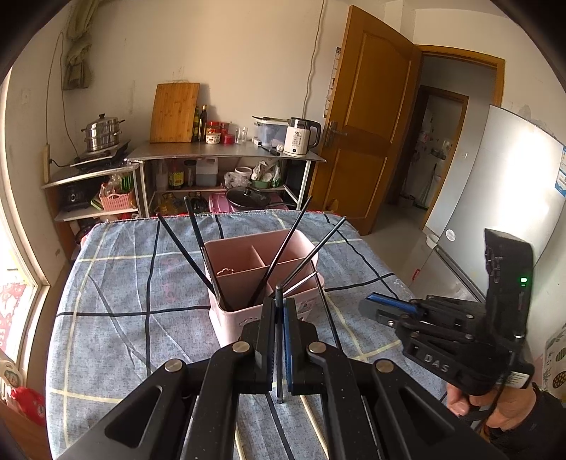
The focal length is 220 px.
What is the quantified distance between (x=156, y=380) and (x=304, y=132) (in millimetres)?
1319

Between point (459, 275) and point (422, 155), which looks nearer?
point (459, 275)

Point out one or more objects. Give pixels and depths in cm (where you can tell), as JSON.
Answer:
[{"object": "pink divided utensil holder", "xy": [264, 260]}, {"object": "wooden door", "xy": [368, 117], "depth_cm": 128.0}, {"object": "fridge", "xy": [502, 198]}, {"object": "black chopstick", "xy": [279, 350]}]

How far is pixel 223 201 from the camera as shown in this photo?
1.426 meters

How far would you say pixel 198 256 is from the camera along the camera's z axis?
0.441m

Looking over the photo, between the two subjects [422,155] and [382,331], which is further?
[422,155]

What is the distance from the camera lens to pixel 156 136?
46.00 inches

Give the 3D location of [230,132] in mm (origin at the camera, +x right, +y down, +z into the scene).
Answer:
(-360, -839, 1393)

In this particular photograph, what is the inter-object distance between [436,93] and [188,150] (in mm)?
3181

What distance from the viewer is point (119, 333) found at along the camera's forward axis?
261 mm

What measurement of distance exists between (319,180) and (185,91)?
116.1 centimetres

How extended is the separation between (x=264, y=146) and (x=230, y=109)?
40.3cm

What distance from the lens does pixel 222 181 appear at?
1.513 m

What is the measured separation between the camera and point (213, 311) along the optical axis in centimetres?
30.9

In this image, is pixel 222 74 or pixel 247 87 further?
pixel 247 87

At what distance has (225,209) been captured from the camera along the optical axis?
138.2 cm

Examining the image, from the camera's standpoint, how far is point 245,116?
136.5 centimetres

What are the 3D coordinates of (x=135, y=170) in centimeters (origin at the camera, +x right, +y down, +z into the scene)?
(-77.9, -41.7, 92.7)
